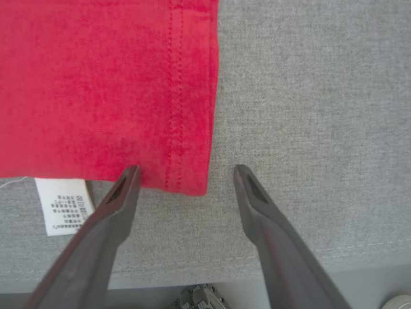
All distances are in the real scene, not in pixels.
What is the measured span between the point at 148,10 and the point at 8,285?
155 millimetres

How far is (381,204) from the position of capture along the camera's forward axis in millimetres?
124

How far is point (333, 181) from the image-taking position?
0.118 m

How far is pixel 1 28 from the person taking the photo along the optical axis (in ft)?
0.300

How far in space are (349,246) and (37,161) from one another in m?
0.160

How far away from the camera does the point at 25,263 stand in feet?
0.369

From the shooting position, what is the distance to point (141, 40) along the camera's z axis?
0.098 meters

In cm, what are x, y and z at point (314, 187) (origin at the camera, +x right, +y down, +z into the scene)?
(5.3, 1.6, 11.7)

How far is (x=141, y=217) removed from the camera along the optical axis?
110mm

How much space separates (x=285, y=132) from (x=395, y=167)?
61 mm

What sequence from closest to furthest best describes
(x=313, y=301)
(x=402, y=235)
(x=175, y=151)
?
1. (x=313, y=301)
2. (x=175, y=151)
3. (x=402, y=235)

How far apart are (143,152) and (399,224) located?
13.9 centimetres

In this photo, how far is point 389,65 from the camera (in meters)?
0.113

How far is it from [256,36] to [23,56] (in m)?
0.102

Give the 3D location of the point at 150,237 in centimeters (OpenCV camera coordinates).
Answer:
(-2.7, 4.0, 11.5)

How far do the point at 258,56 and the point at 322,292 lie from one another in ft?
0.300

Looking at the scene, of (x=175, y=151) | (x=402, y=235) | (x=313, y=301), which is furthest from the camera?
(x=402, y=235)

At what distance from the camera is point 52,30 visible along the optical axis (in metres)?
0.094

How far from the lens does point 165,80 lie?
0.331 feet

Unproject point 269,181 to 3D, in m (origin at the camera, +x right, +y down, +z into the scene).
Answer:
(0.031, 0.012, 0.114)

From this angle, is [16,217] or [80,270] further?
[16,217]

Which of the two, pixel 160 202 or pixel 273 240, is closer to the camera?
pixel 273 240
